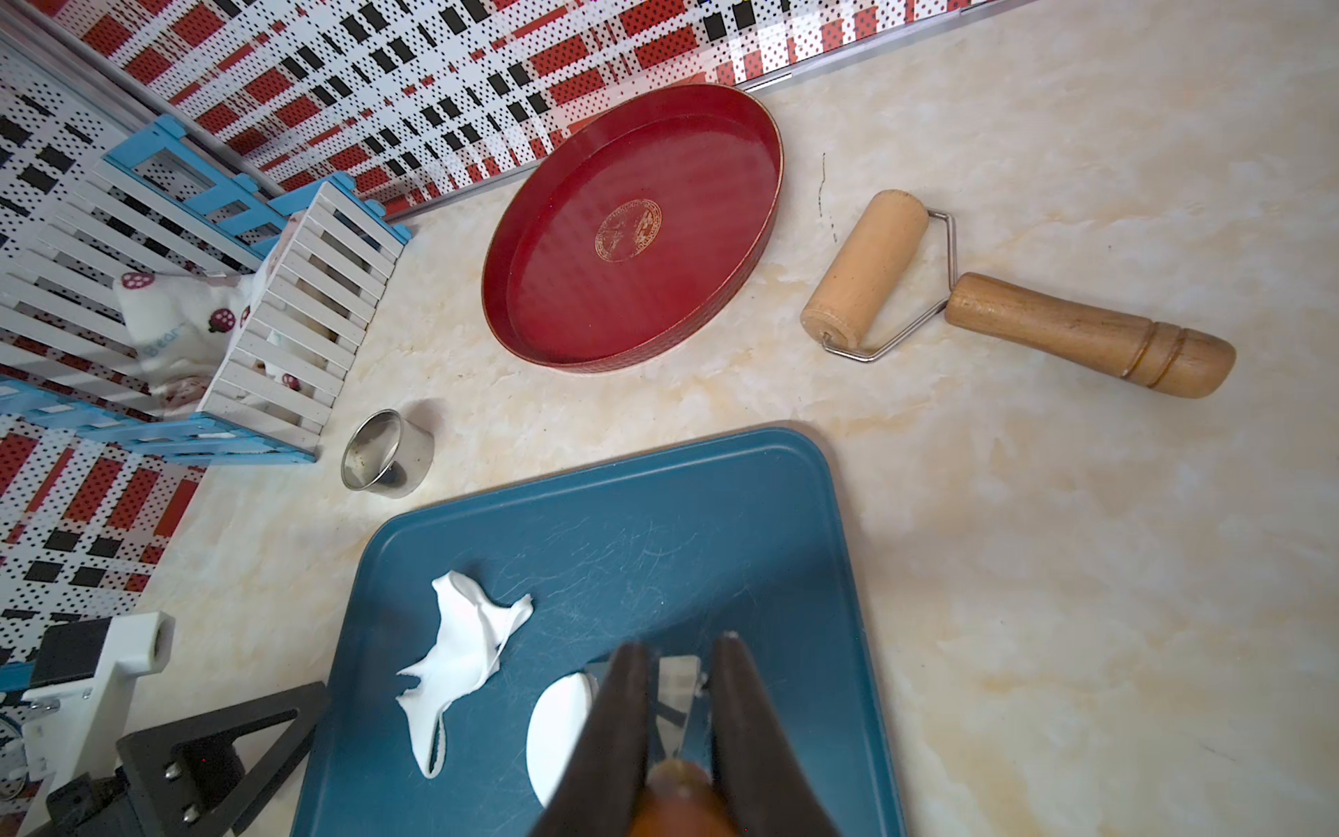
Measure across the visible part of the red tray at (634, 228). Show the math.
Actual size ≈ 29.6 cm
Opposite edges: (514, 353), (761, 106)
Apparent size = √((761 - 514)² + (353 - 106)²) = 349 px
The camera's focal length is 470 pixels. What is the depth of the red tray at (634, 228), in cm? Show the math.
Depth = focal length · actual size / apparent size = 470 · 29.6 / 349 = 39.9 cm
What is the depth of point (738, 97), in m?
0.423
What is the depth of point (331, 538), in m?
0.436
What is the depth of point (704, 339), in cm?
35.8
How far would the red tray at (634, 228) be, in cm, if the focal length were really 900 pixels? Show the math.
Depth = focal length · actual size / apparent size = 900 · 29.6 / 349 = 76.3 cm
